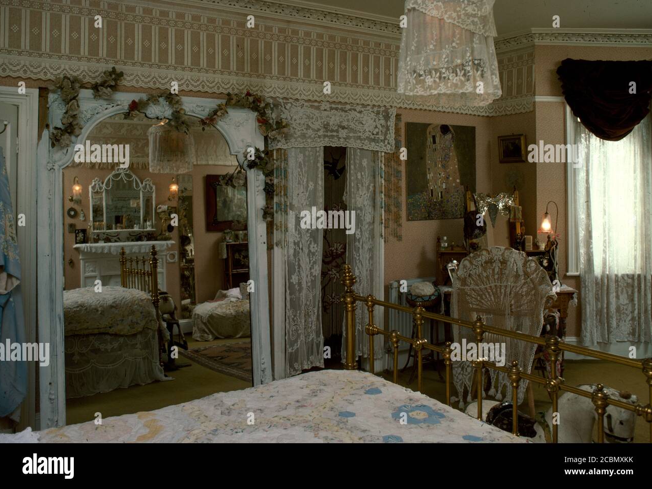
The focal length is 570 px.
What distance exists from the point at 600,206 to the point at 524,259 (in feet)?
8.79

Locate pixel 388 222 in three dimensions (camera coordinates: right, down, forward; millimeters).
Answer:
(636, -229, 5869)

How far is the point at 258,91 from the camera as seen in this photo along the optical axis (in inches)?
202

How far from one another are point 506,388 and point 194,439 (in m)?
3.53

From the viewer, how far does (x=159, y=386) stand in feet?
15.2

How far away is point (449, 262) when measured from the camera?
5.95 meters

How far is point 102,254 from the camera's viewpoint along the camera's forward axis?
4.39 m

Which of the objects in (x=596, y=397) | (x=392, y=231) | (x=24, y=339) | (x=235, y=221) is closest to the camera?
(x=596, y=397)

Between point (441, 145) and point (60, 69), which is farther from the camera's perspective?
point (441, 145)

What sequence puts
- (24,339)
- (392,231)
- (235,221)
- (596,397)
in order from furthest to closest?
(392,231) → (235,221) → (24,339) → (596,397)

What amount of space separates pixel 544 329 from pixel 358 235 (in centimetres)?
192

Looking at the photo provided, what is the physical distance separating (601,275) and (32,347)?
5.53 m

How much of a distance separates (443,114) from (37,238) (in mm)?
4199

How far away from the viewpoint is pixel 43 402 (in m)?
4.24

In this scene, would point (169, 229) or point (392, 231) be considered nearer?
point (169, 229)

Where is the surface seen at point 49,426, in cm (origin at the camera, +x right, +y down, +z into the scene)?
(-203, 134, 423)

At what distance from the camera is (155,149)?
15.0 feet

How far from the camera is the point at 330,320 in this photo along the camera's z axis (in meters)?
6.21

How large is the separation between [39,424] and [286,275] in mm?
2288

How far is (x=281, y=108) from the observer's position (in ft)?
16.9

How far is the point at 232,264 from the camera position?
4870 mm

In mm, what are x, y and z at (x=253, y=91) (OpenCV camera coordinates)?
(-646, -1361, 5096)
